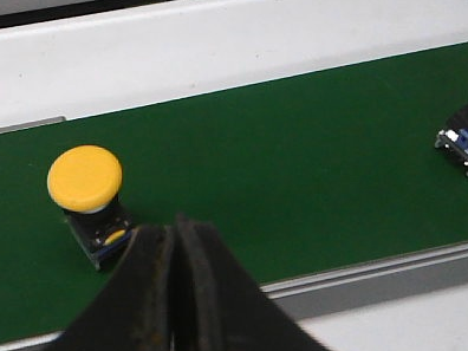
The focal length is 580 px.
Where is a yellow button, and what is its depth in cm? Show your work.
Location: (84, 179)
Opposite edges: (47, 179), (121, 179)
Apparent span = 121 - 47 = 74 px
Physical span ≈ 3.8 cm
Distance = focal length * physical span / apparent span = 580 * 3.8 / 74 = 29.8 cm
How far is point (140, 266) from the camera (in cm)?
9.9
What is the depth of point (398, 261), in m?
0.338
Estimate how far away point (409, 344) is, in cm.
37.2
